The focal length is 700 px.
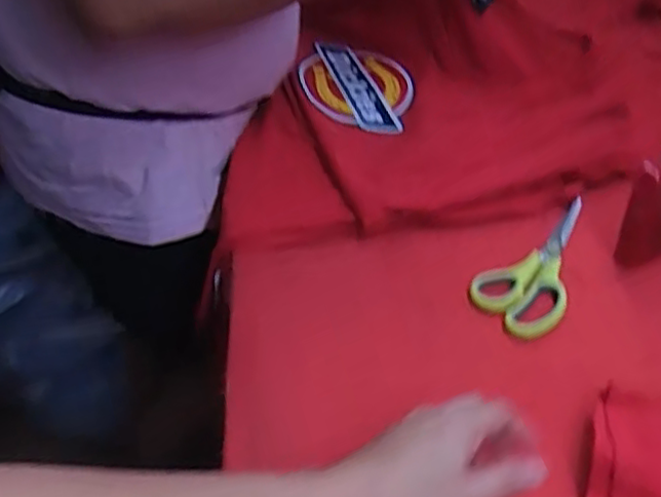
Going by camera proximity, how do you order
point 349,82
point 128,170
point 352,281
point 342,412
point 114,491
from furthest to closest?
point 349,82, point 128,170, point 352,281, point 342,412, point 114,491

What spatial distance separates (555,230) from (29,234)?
3.035 feet

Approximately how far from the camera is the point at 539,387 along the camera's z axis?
0.50 m

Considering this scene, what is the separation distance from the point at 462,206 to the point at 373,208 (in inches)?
3.37

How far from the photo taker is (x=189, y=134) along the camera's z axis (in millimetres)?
722

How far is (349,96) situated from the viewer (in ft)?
2.73

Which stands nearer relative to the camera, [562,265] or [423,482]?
[423,482]

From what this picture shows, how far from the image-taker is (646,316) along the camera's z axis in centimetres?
56.0

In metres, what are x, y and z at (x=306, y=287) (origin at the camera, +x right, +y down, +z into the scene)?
(-0.021, 0.034, 0.619)

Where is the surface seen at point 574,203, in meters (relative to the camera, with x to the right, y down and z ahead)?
(0.231, -0.042, 0.663)

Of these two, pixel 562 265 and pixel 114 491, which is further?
pixel 562 265

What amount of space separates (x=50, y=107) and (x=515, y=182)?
454mm

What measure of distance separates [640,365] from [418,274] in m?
0.19

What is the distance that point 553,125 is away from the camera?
0.71 m

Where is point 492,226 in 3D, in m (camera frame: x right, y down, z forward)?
(0.148, -0.020, 0.642)

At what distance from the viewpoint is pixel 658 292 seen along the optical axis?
581 mm

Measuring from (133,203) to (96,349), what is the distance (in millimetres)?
697

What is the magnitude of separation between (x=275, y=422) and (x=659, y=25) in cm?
78.5

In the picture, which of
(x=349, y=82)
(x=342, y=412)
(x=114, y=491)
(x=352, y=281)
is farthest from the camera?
(x=349, y=82)

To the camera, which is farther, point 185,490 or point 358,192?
point 358,192

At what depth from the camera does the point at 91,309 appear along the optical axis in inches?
51.29

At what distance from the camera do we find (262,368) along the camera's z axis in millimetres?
576

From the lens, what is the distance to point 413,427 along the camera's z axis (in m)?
0.39
